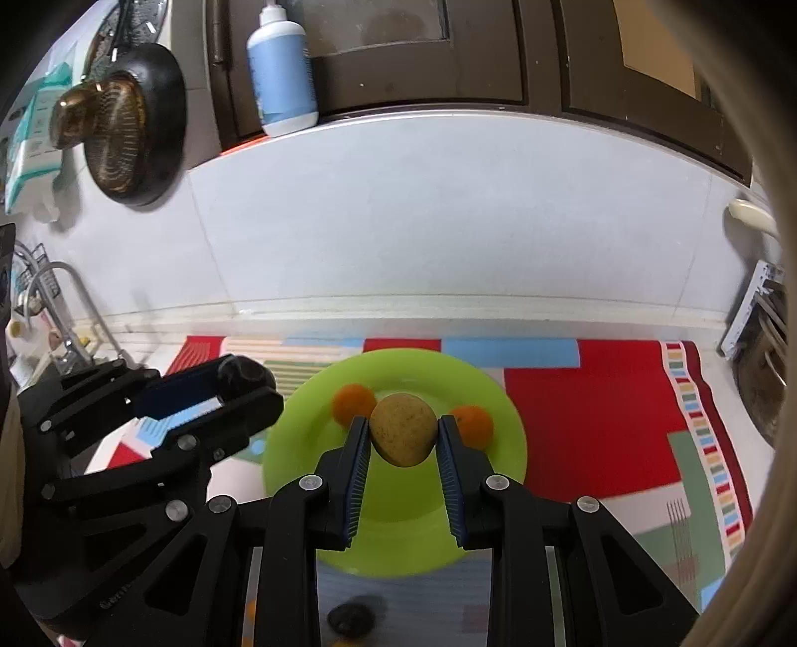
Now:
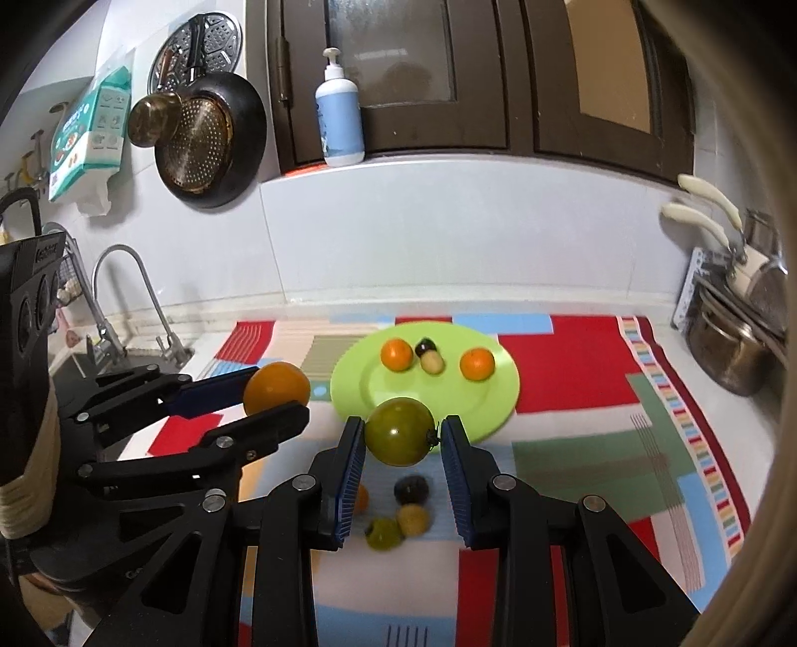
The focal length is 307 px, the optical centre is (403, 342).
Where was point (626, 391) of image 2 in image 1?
[667, 462]
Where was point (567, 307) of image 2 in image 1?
[600, 329]
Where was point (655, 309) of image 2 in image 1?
[703, 332]
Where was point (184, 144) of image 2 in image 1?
[104, 137]
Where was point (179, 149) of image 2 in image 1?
[100, 143]
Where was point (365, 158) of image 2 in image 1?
[319, 122]
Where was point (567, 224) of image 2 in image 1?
[610, 216]
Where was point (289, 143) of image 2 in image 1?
[230, 114]
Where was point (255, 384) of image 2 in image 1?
moved
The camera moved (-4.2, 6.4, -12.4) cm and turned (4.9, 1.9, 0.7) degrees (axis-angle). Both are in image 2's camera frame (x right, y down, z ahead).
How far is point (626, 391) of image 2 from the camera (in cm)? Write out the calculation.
In image 1: (667, 462)
Lens distortion: too large to triangulate
Depth by eye ≈ 31.7 cm
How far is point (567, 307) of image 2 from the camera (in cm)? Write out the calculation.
In image 1: (600, 329)
Lens distortion: too large to triangulate
Depth by eye ≈ 43.3 cm
